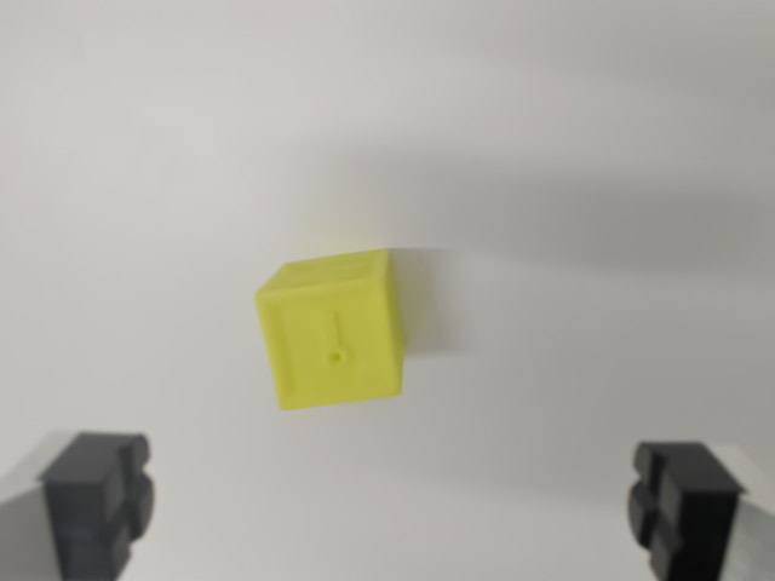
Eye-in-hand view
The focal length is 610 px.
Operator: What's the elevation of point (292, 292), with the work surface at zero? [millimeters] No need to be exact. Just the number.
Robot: 46
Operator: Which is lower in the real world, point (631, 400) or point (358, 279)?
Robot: point (631, 400)
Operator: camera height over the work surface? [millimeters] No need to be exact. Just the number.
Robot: 293
